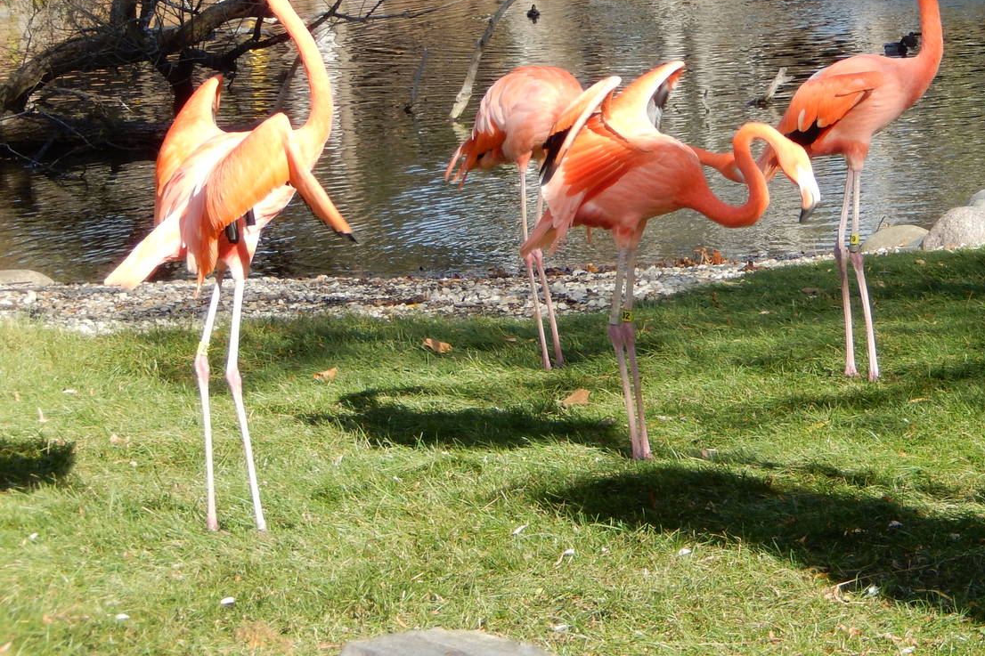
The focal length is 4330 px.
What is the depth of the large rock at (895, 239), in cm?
1520.0
